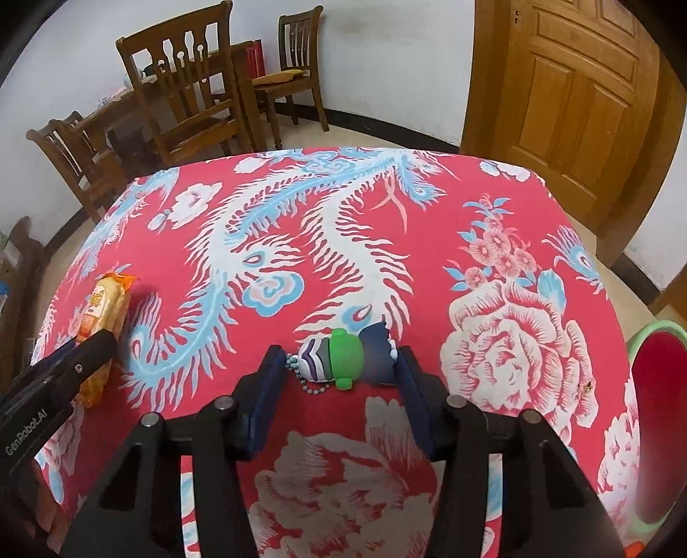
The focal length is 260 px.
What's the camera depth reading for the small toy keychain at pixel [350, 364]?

The depth is 109mm.

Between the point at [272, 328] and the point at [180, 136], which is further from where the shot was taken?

It would be the point at [180, 136].

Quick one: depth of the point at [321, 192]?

That's 215mm.

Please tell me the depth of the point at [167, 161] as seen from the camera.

I'd estimate 760mm.

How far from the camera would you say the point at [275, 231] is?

I'd say 190mm.

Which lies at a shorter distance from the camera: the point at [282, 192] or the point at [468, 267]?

The point at [468, 267].

